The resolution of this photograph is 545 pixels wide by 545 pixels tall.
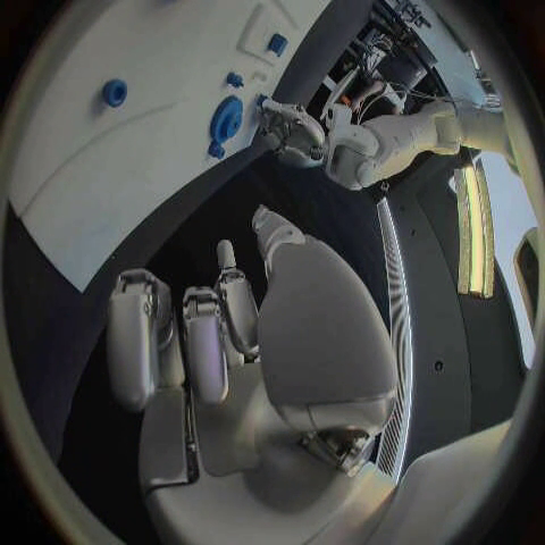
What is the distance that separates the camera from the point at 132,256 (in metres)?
0.184

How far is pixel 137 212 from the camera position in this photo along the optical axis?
0.467 feet

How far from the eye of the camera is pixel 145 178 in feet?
0.412

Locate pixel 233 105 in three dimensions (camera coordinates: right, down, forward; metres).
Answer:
(-0.047, -0.182, 0.157)

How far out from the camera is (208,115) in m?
0.148

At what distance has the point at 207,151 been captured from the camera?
0.668 ft

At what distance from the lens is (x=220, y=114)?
15.5 cm

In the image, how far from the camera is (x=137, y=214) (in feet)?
0.472

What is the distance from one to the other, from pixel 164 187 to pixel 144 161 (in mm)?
58

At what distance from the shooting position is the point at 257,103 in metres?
0.216

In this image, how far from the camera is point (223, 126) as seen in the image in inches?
6.86

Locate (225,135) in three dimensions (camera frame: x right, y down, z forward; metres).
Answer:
(-0.063, -0.161, 0.186)

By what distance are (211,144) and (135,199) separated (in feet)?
0.431

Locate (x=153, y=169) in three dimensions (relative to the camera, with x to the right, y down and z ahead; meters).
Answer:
(-0.128, -0.093, 0.129)
